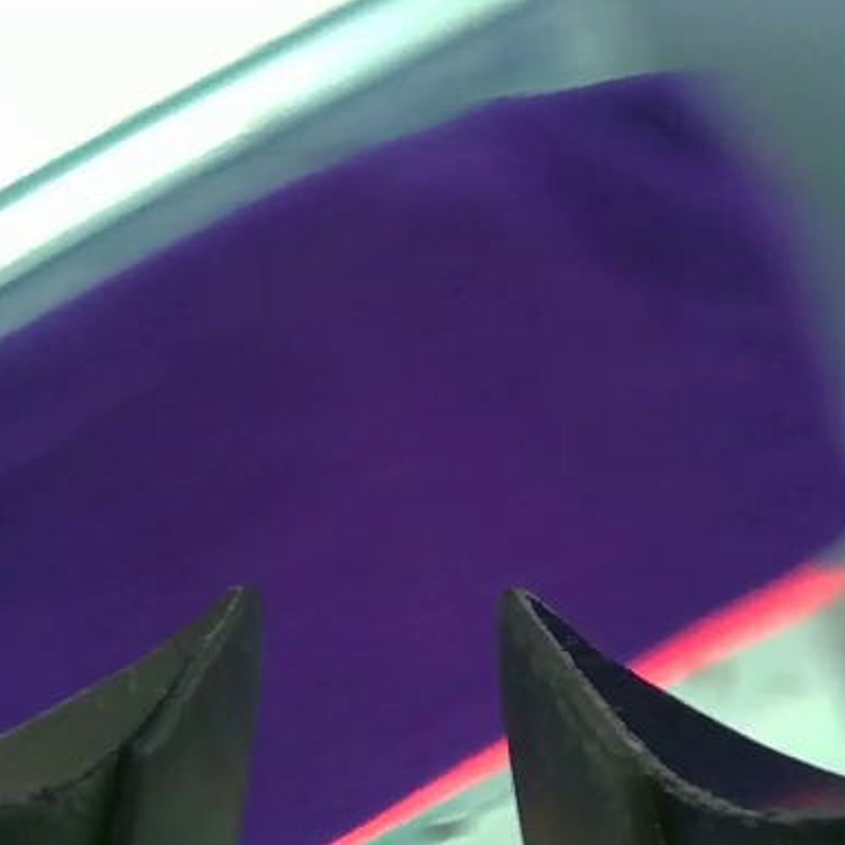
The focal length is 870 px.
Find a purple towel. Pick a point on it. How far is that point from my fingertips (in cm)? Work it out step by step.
Where the fingertips would meet: pixel (376, 610), depth ≈ 14.9 cm
Purple towel: pixel (496, 355), depth ≈ 23.3 cm
Ahead = object depth - fingertip depth = 23.3 - 14.9 = 8.4 cm
Right of the fingertips ≈ 3.1 cm
Down from the fingertips ≈ -5.8 cm
Distance = √(ahead² + right² + down²) = √(8.4² + 3.1² + (-5.8)²) = 10.7 cm
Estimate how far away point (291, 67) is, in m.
0.221
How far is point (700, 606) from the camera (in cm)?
26.6
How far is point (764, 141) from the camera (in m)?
0.229
